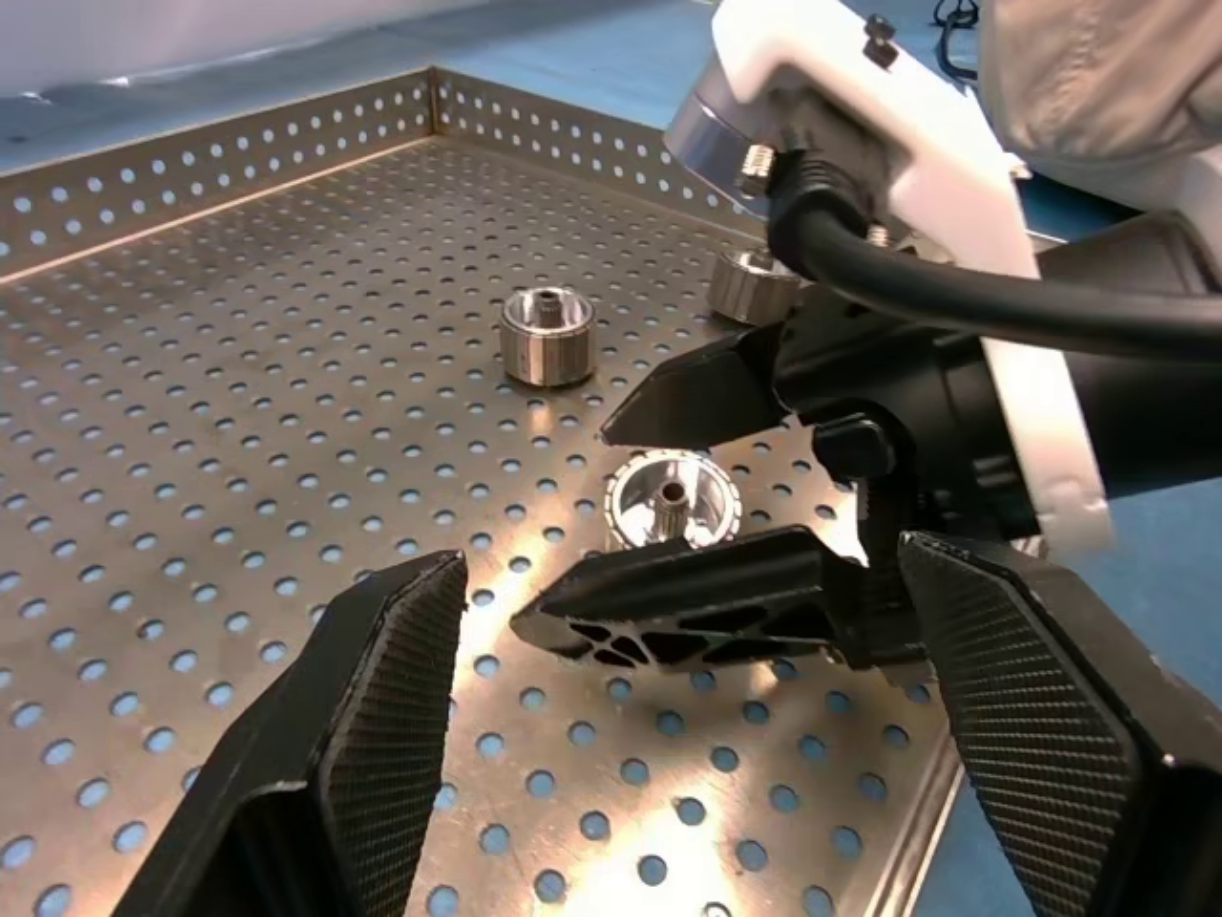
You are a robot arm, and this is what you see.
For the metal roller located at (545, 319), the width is 3.3 cm.
